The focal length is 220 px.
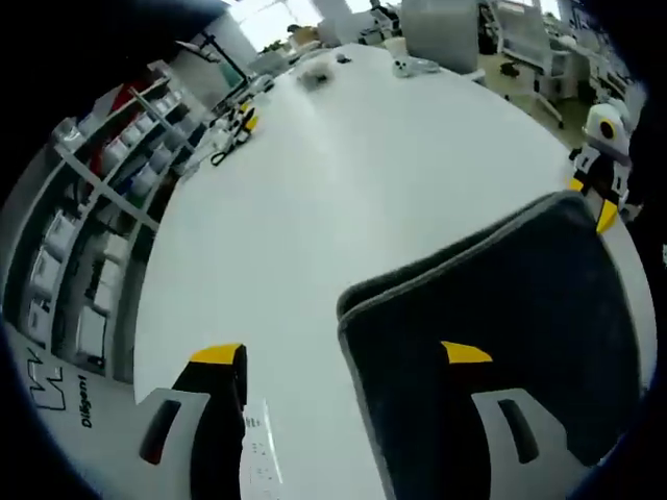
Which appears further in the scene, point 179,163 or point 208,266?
point 179,163

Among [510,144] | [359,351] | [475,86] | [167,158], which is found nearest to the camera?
[359,351]

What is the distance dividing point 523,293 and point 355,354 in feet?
0.58

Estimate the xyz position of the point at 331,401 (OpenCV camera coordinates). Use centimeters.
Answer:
(-0.6, 16.1, 19.4)

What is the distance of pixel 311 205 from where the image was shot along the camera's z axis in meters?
0.34

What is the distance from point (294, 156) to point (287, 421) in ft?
1.52

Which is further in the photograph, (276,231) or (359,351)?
(276,231)

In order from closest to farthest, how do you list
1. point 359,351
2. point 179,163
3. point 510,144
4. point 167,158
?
1. point 359,351
2. point 510,144
3. point 167,158
4. point 179,163

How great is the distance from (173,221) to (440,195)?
2.670 ft

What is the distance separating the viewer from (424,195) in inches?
10.31

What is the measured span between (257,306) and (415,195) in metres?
0.26

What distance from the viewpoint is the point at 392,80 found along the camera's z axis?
0.45 meters

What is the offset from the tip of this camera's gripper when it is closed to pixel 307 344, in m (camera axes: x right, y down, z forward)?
(-0.032, 0.059, 0.112)

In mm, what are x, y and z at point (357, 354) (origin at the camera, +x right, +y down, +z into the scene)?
(19, 100, 193)

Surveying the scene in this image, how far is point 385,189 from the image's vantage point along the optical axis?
29.2 centimetres

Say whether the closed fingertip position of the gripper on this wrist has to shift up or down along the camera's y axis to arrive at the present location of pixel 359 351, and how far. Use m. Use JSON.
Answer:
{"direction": "down", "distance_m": 0.047}

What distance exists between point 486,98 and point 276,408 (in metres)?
0.63

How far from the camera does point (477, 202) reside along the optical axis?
0.23m

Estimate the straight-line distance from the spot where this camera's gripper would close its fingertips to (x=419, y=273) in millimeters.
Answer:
107

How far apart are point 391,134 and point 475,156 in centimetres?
15.2

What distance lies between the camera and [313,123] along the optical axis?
480 mm

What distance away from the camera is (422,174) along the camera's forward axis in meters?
0.28

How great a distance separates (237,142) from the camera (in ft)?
2.09

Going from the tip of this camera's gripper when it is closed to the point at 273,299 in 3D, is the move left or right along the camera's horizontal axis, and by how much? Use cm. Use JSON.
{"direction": "left", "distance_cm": 8.4}

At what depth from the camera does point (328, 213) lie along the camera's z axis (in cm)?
31.5

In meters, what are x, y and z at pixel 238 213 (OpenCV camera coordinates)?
(-0.208, -0.075, 0.428)
